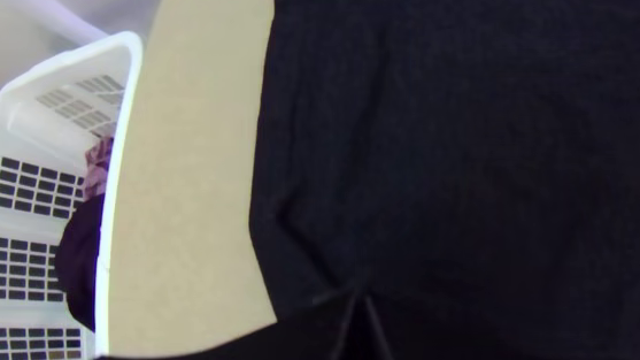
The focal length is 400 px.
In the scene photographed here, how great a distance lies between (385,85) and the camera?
8.64 inches

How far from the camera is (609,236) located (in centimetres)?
15.5

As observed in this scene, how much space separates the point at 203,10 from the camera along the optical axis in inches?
11.55

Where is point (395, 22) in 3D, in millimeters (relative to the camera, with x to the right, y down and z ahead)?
(44, -97, 225)

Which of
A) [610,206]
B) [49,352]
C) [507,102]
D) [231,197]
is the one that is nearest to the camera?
[610,206]

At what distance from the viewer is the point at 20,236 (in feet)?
1.692

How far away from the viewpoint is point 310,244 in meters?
0.216

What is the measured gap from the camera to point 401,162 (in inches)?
8.08

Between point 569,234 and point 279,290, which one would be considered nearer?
point 569,234

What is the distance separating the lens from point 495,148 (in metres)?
0.188

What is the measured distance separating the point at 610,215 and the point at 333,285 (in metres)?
0.150

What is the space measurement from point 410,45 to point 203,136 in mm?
148

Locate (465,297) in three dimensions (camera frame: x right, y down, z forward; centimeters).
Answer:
(7.1, 5.8, 18.0)

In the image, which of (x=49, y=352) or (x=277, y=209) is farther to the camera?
(x=49, y=352)

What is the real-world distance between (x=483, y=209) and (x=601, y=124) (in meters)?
0.081

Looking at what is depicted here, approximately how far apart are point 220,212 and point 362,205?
95mm

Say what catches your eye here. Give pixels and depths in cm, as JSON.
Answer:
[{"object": "hem", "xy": [277, 147], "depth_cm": 23.7}]

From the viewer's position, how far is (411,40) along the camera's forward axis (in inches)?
8.64
